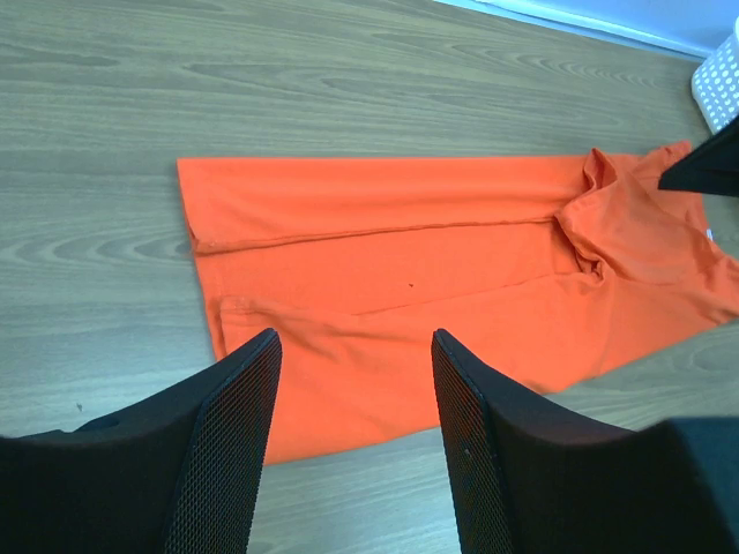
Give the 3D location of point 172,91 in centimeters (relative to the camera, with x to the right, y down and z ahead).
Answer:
(-16.7, -16.0, 37.4)

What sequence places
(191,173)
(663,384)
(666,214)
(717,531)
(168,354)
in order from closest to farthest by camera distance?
(717,531)
(168,354)
(191,173)
(663,384)
(666,214)

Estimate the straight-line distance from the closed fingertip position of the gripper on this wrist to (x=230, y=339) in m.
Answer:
0.199

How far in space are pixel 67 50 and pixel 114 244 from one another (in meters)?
0.170

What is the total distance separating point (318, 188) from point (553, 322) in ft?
0.822

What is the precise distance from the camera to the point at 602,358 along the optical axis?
0.428 metres

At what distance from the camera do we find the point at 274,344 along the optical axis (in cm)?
13.8

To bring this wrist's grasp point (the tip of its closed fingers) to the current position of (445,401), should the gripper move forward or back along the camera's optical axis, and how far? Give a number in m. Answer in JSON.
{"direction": "back", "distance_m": 0.026}

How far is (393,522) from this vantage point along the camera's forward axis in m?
0.328

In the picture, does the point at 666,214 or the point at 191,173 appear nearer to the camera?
the point at 191,173

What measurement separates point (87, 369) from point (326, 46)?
35.9 cm

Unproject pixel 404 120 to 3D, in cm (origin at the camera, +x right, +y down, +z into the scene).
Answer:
(3.2, -16.3, 45.2)

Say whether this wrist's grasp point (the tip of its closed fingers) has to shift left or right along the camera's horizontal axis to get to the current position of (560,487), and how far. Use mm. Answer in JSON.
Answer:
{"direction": "right", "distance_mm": 27}

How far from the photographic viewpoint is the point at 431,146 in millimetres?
454

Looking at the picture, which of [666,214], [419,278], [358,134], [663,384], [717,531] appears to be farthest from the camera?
[666,214]

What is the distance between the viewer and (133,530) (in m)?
0.063

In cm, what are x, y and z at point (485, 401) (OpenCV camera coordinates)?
(2.1, 2.2, 8.6)

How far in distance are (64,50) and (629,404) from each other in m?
0.588

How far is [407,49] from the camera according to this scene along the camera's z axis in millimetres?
486

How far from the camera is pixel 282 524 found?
0.991 ft

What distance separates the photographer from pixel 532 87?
0.539 meters

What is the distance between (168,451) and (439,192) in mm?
387

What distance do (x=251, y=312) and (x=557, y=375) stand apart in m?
0.270

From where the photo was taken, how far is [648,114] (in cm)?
60.7

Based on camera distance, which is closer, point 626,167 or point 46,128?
point 46,128

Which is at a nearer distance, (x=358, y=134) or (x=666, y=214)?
(x=358, y=134)

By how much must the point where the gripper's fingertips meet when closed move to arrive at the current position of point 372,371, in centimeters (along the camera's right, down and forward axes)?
(0.5, 5.2, 20.2)
